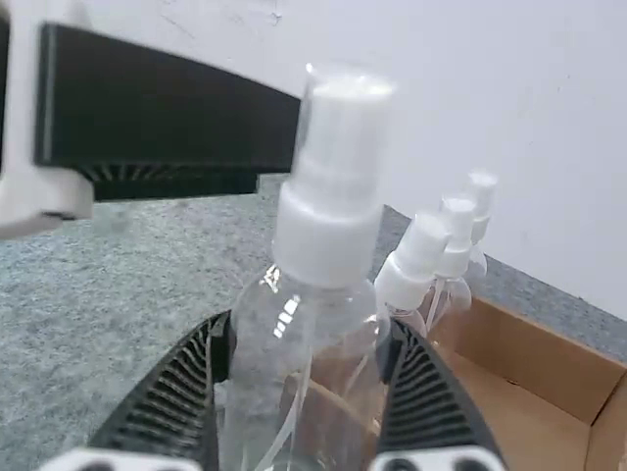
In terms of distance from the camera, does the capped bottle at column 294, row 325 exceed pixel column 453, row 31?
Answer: no
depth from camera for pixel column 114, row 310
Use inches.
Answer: roughly 12.0 inches
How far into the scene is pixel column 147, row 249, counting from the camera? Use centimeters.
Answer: roughly 37.1 centimeters
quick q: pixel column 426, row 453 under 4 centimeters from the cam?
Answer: no
